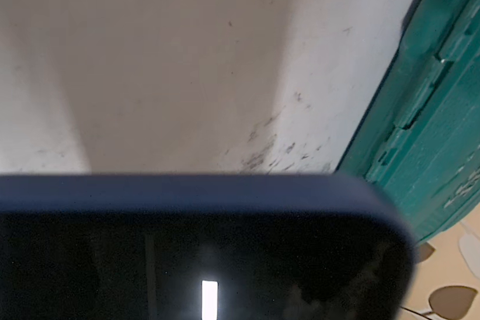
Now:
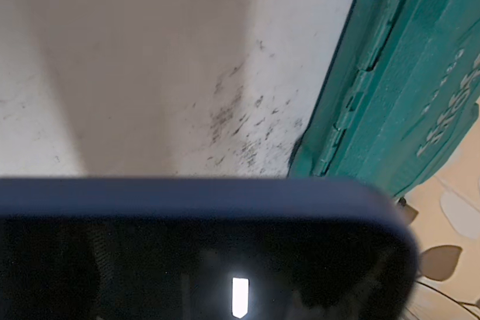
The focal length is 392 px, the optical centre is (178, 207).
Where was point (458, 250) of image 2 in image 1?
[473, 292]
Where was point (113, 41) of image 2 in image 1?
[155, 96]
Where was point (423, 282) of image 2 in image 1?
[433, 319]
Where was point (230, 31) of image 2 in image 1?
[270, 85]
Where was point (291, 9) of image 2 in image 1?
[332, 64]
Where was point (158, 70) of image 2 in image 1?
[196, 121]
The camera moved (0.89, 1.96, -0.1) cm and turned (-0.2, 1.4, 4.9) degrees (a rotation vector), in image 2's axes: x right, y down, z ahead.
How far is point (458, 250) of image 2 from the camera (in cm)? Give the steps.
Same point in image 1: (473, 292)
Lens distortion: small, but non-square pixels can throw off triangulation
Depth ≈ 62.0 cm
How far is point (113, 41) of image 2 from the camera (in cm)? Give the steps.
Same point in image 1: (155, 96)
Lens distortion: small, but non-square pixels can throw off triangulation
Depth ≈ 14.4 cm
